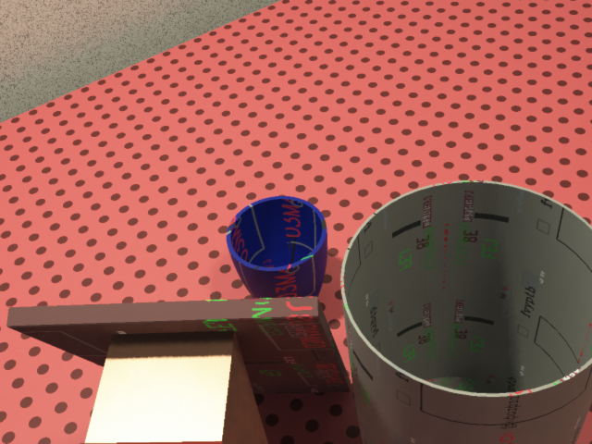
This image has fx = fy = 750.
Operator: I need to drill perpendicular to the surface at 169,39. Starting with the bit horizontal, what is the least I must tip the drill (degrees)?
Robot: 0
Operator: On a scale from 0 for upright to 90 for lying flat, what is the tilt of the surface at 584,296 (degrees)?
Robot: 0
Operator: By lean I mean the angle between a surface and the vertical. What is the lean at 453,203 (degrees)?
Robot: 0
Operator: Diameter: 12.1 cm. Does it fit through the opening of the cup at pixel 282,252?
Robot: No
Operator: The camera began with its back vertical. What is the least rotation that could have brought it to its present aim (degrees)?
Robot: 46
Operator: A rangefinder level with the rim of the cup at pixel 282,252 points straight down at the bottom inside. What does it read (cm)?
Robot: 6.2
